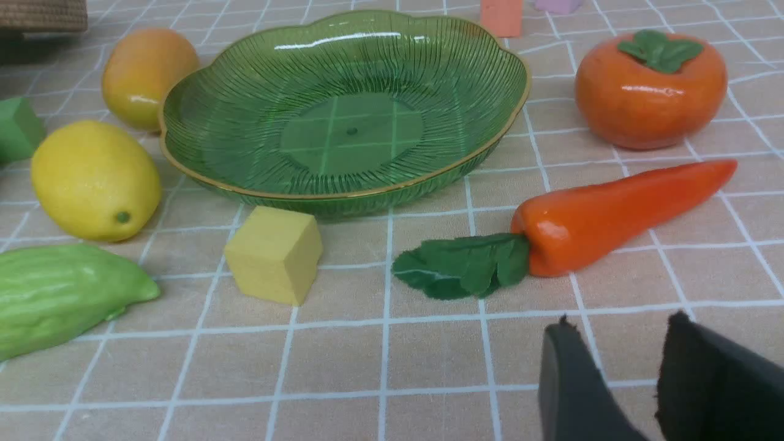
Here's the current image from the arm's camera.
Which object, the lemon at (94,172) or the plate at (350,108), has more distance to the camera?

the plate

